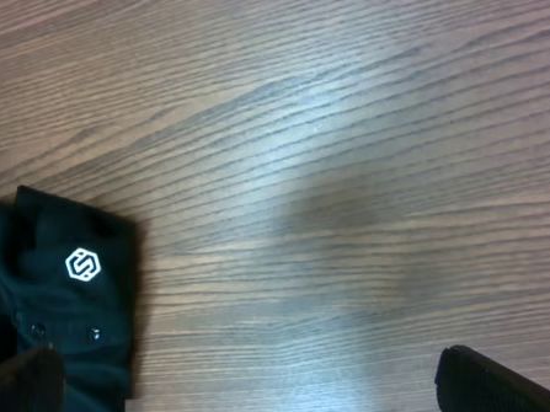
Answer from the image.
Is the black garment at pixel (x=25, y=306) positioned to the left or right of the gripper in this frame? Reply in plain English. To center on the black garment, the arm must translate left.
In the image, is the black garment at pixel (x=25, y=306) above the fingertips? Yes.
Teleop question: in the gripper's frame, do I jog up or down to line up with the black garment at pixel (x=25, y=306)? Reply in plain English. In the gripper's frame, the vertical direction toward the black garment at pixel (x=25, y=306) is down.
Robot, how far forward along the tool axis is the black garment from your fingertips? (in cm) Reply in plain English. The remaining forward travel before the fingers are even with the black garment is 19.0cm.
